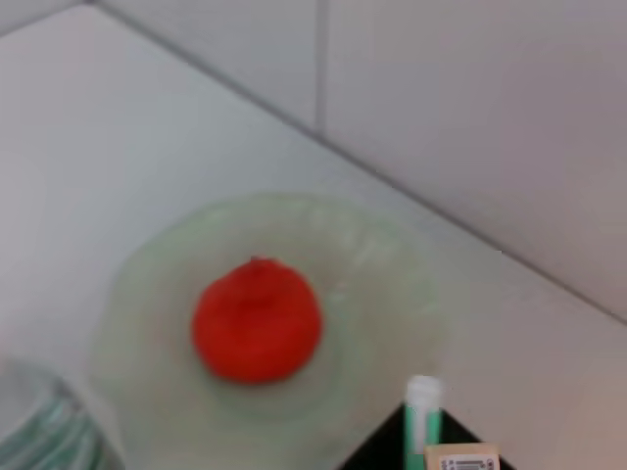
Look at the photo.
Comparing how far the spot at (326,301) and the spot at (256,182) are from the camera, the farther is the spot at (256,182).
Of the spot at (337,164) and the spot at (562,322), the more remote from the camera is the spot at (337,164).
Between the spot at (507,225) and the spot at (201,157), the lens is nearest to the spot at (507,225).
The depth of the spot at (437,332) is 17 inches.
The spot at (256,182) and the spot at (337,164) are 3 inches apart.
